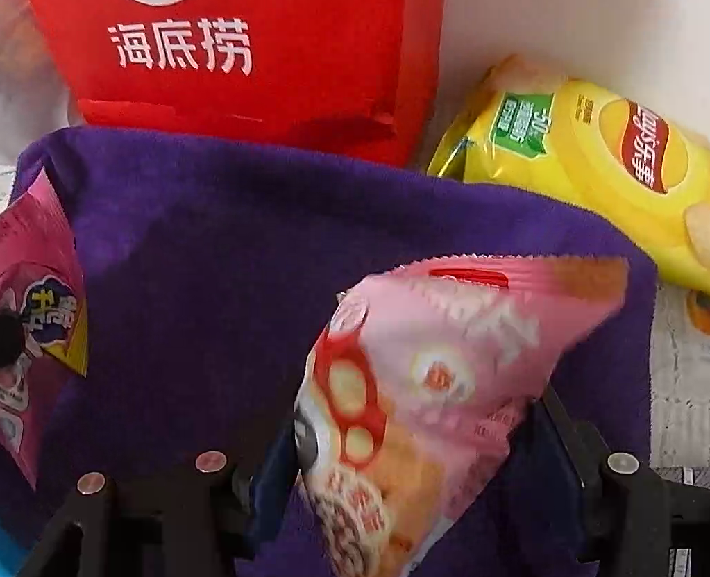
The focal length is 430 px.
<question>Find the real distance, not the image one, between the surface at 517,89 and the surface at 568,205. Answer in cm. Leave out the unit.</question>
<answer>7.3</answer>
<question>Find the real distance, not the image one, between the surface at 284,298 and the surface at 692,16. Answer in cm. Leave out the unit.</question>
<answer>27.9</answer>
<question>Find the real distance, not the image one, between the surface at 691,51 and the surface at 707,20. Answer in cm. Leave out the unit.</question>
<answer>2.5</answer>
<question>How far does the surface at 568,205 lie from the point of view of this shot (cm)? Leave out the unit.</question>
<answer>17.1</answer>
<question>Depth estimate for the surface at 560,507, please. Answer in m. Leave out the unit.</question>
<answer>0.068</answer>
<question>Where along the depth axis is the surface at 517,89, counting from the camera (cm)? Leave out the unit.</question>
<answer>19.6</answer>
